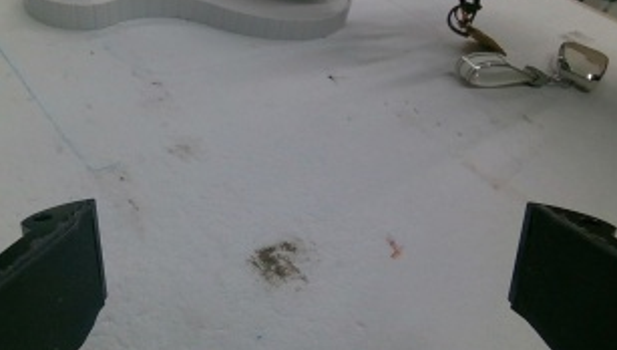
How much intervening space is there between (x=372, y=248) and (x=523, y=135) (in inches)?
6.78

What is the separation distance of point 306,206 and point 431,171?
0.08 meters

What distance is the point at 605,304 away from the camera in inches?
3.13

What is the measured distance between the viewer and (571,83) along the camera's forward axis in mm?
397

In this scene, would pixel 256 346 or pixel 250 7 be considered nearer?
pixel 256 346

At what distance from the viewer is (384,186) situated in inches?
9.01

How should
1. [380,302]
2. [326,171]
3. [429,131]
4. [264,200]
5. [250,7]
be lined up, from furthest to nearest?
[250,7] > [429,131] > [326,171] > [264,200] > [380,302]

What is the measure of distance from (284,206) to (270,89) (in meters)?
0.09

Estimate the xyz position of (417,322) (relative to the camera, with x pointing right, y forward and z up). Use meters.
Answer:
(0.042, 0.173, -0.058)

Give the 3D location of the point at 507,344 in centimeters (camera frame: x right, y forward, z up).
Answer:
(7.8, 17.8, -6.8)

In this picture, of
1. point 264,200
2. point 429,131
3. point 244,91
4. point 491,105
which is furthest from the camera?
point 491,105

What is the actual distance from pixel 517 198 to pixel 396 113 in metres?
0.09

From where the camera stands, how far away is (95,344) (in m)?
0.13

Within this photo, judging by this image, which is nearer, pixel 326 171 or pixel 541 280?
pixel 541 280

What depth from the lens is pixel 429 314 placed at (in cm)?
17.8

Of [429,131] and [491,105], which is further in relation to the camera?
[491,105]

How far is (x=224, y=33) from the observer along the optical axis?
299mm

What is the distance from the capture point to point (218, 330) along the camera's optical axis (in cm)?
14.6

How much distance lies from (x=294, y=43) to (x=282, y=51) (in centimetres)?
1.8

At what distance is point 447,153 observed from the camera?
10.51 inches

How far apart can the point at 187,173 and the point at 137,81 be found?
0.07m

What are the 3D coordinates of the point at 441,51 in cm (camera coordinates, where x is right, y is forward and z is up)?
(10.8, 37.6, 10.1)

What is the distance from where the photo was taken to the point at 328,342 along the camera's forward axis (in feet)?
0.51
